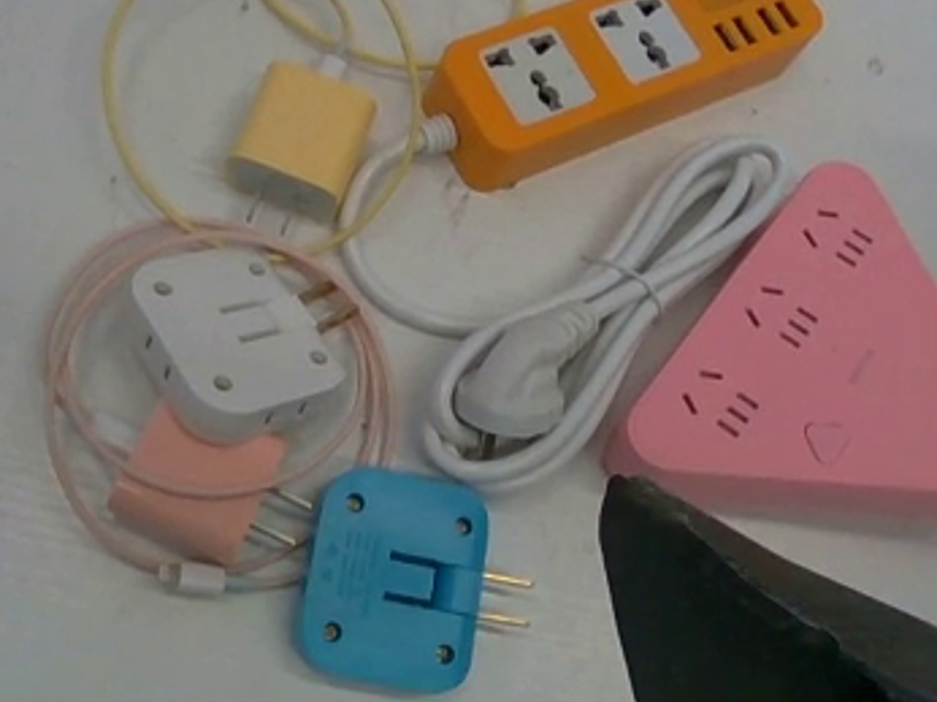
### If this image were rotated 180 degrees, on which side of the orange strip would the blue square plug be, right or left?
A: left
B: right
B

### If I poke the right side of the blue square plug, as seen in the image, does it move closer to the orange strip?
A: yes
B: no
B

